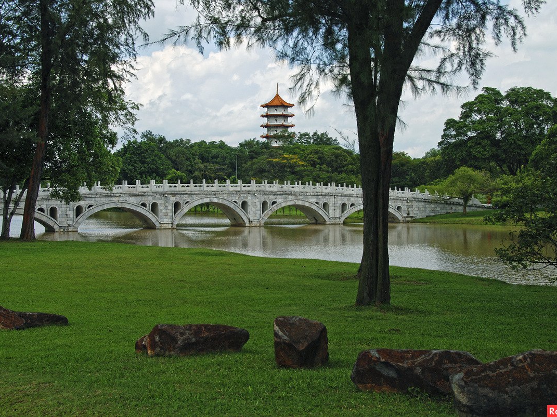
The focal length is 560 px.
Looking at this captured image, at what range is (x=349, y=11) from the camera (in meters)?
7.85

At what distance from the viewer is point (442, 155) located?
53993 mm

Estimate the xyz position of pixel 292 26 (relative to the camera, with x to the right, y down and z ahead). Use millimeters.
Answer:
(217, -2825, 8740)

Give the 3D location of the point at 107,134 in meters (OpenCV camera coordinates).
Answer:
(-7.02, -3.03, 23.25)

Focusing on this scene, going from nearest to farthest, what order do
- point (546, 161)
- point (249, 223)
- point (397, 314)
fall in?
1. point (397, 314)
2. point (546, 161)
3. point (249, 223)

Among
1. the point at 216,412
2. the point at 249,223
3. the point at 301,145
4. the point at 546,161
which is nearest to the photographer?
the point at 216,412

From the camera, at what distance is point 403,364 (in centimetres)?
391

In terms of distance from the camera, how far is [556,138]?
13.0m

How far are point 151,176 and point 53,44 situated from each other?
41456 mm

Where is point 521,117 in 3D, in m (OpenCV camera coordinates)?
(20.23, -7.61, 46.73)

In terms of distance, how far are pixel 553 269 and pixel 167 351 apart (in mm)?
15125

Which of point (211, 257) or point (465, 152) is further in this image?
point (465, 152)

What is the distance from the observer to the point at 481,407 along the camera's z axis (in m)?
3.29

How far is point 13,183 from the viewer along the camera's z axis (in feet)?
69.3

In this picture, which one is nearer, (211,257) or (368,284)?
(368,284)

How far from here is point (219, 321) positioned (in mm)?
6574

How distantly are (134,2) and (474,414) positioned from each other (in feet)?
52.3

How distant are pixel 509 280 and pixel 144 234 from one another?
24035 mm

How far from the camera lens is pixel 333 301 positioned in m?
8.46

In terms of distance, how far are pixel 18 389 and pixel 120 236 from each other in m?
29.0

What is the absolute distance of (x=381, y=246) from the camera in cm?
779

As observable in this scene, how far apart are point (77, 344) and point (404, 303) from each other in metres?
4.79
